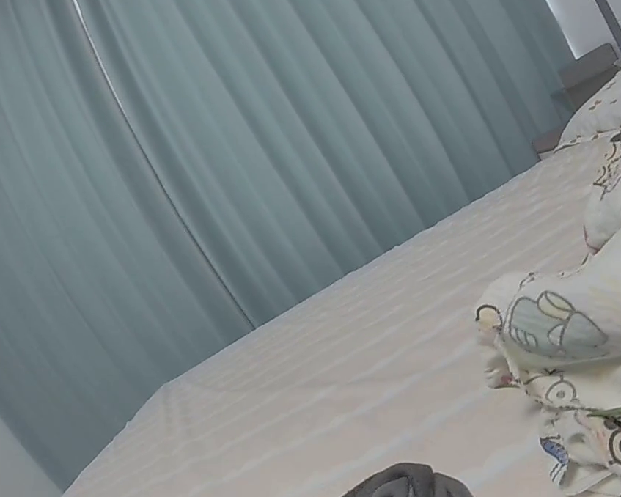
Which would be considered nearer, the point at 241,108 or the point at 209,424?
the point at 209,424

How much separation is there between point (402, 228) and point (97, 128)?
1.33m

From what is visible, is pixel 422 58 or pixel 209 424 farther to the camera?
pixel 422 58

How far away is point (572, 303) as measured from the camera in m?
0.12

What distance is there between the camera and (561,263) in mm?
352

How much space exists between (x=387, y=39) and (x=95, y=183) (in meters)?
1.30

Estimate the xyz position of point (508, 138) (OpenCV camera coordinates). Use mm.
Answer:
(763, -458, 1351)

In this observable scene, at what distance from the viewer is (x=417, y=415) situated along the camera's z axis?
282 millimetres

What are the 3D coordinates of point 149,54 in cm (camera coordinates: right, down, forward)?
(-67.2, -77.1, 146.1)

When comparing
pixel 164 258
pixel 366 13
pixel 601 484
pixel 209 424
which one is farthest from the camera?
pixel 164 258

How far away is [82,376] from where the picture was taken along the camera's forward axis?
1756mm

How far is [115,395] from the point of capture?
174.2 centimetres

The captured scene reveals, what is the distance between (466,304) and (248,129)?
4.040ft

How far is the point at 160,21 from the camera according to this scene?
143.7 cm

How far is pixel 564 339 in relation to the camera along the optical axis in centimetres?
12.6

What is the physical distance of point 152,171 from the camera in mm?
1534

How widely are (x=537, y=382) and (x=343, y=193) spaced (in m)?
1.32

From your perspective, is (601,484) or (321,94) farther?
(321,94)

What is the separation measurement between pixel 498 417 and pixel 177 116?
155.4cm

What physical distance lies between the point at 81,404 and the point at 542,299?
87.99 inches

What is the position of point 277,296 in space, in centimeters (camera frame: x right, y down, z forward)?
(-13.2, 18.7, 152.0)

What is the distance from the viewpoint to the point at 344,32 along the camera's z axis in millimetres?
1359

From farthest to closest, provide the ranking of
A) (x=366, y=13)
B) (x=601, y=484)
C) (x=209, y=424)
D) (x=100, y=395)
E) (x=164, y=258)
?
(x=100, y=395), (x=164, y=258), (x=366, y=13), (x=209, y=424), (x=601, y=484)
